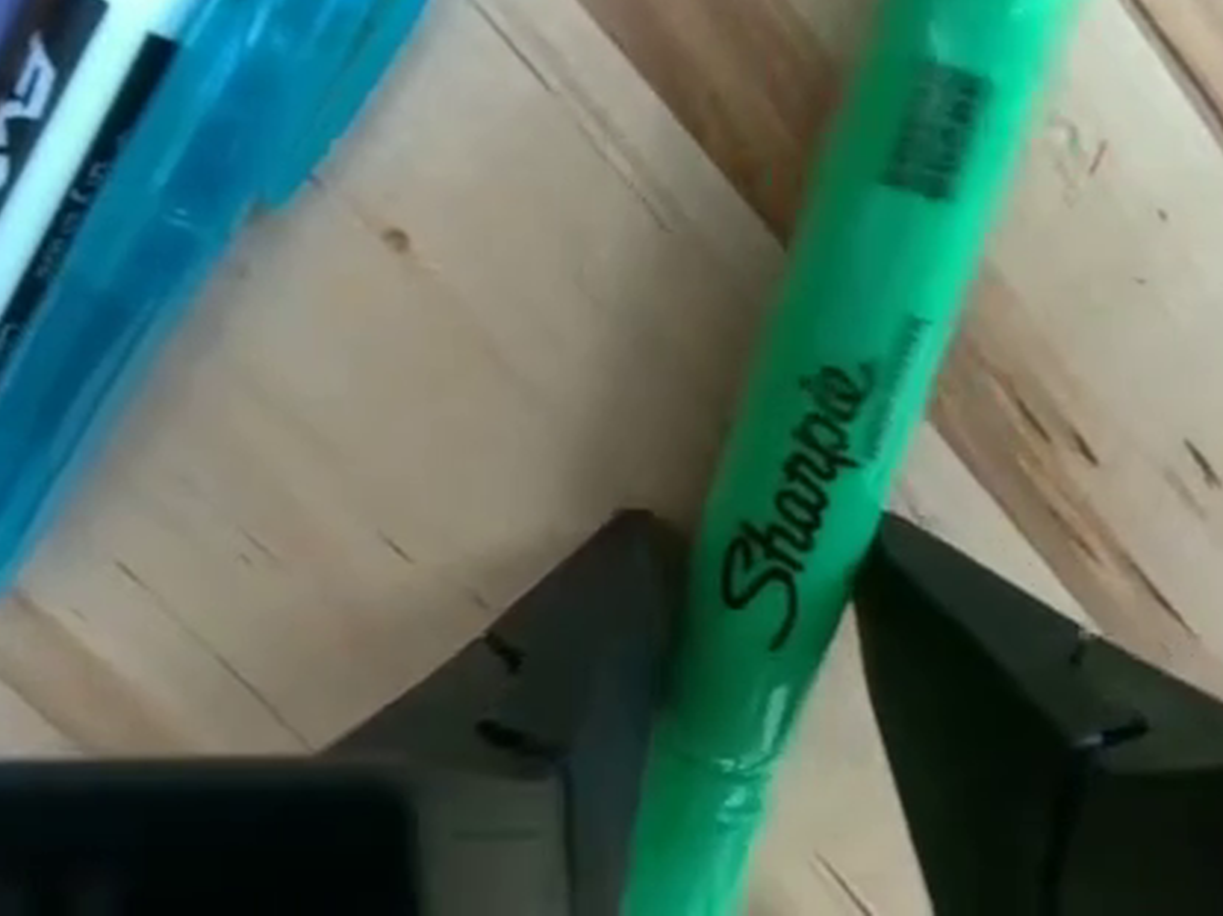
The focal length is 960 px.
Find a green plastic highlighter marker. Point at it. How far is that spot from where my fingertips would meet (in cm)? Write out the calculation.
Where the fingertips would meet: at (763, 550), depth ≈ 10.9 cm
Green plastic highlighter marker: at (847, 416), depth ≈ 8.5 cm
Ahead = object depth − fingertip depth = 8.5 − 10.9 = -2.4 cm
Right of the fingertips ≈ 0.5 cm
Down from the fingertips ≈ -1.6 cm
Distance = √(ahead² + right² + down²) = √((-2.4)² + 0.5² + (-1.6)²) = 2.9 cm
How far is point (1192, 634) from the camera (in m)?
0.11
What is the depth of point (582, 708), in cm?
6.6
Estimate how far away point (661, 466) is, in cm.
10.1
